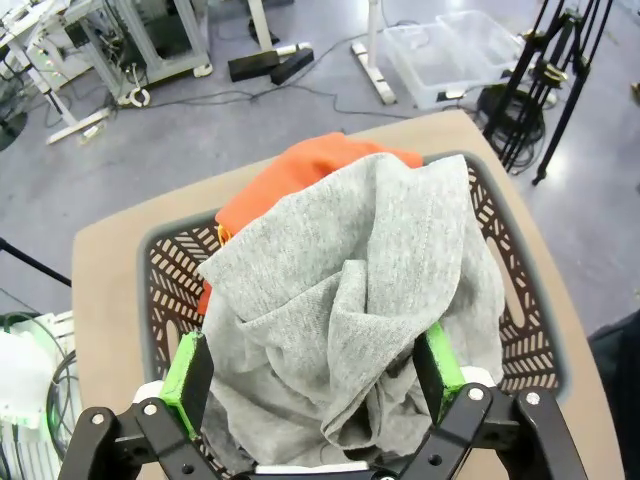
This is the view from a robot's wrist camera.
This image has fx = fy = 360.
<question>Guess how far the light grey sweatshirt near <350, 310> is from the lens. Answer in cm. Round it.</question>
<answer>13 cm from the camera.</answer>
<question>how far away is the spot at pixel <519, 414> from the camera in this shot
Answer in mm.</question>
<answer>I'd say 81 mm.</answer>
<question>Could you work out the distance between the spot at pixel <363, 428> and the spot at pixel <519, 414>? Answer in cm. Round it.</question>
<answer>About 9 cm apart.</answer>
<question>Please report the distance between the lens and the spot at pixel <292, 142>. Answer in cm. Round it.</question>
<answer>160 cm from the camera.</answer>
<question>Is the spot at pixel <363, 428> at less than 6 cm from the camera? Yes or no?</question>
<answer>no</answer>
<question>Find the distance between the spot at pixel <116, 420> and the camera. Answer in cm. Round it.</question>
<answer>Looks like 8 cm.</answer>
